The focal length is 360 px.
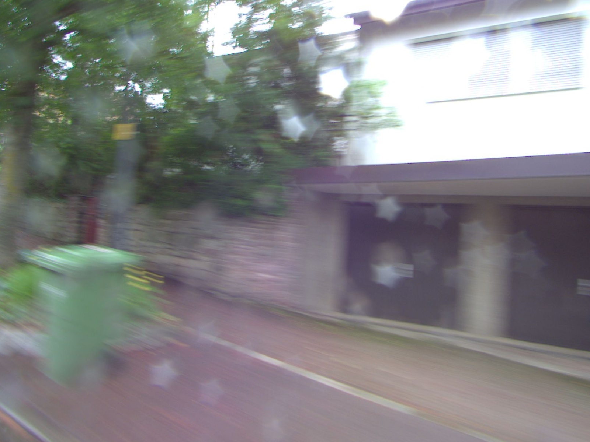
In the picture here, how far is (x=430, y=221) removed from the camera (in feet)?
23.5

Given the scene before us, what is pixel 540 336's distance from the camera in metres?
6.24

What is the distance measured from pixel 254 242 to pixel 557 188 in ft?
16.9

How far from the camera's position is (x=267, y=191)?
718 centimetres

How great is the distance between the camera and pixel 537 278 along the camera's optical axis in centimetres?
636

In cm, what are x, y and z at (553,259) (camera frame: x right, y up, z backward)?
(442, -63, -629)

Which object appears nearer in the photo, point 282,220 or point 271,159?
point 282,220

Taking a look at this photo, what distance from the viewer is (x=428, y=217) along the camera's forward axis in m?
7.17

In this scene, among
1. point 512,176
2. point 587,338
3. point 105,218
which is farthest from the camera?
point 105,218

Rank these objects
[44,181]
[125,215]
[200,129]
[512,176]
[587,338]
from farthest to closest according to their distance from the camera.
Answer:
[44,181] → [200,129] → [587,338] → [512,176] → [125,215]

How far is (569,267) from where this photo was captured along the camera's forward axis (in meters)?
6.22

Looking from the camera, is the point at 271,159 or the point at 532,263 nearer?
the point at 532,263

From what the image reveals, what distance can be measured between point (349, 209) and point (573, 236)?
3916 millimetres

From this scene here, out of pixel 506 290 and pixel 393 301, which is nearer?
pixel 506 290

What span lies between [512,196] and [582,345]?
8.58ft

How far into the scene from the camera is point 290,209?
7.51m

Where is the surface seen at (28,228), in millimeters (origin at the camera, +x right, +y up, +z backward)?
(-9798, -280, -13218)

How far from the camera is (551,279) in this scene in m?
6.28

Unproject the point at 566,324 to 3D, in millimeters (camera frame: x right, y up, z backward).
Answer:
(4554, -1671, -6131)

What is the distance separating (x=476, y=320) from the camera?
675 centimetres

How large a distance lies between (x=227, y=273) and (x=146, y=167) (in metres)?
3.79

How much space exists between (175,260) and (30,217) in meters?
9.14

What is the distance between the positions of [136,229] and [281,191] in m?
4.00
